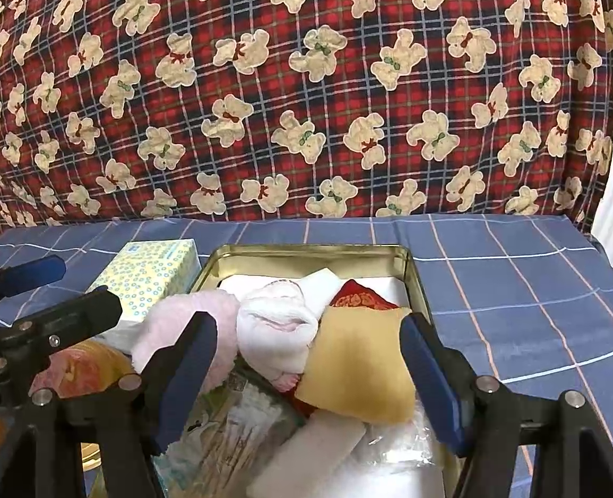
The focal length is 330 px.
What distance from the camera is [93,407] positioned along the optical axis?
64mm

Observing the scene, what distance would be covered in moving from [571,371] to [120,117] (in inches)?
24.33

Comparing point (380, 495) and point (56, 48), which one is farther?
point (56, 48)

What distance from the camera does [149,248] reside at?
0.323 meters

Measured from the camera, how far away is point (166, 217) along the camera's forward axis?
507 millimetres

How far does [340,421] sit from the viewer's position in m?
0.186

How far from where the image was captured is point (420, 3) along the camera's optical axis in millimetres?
309

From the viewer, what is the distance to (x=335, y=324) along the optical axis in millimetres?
183

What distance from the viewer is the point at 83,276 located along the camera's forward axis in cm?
37.1

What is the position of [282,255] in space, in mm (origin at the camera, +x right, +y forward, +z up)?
(-25, 331, -7)

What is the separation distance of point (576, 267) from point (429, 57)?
339 millimetres

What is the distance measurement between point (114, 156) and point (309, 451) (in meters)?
0.470

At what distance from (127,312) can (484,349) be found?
311 millimetres

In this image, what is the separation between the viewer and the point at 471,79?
1.146ft

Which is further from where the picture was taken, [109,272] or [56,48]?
[56,48]

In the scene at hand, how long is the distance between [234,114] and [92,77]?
231mm

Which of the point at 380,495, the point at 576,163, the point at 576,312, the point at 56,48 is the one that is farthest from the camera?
the point at 576,163

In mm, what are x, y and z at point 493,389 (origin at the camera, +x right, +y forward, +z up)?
(50, 71, -38)

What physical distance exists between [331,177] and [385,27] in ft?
0.733

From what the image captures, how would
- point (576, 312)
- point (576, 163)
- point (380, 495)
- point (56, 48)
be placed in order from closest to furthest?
point (380, 495)
point (576, 312)
point (56, 48)
point (576, 163)

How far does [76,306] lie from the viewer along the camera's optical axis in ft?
0.359

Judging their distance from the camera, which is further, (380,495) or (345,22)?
(345,22)

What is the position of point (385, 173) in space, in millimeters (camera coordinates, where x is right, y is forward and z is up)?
(111, 443, 107)
